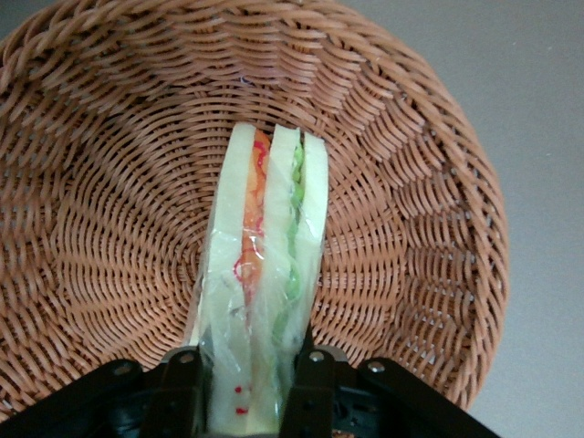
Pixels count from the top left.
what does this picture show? a wrapped sandwich between the jaws of a gripper, seen from above with a round woven basket behind it.
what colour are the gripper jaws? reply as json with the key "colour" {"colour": "black"}
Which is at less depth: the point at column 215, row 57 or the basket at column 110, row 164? point at column 215, row 57
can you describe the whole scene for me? the camera looks down into a round brown wicker basket sitting on a plain grey surface. a black gripper reaches in from the bottom edge, with a sandwich in clear wrapping between its jaws. the sandwich has pale bread with layers of orange-red and green filling.
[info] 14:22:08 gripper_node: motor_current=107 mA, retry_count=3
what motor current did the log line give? 107 mA
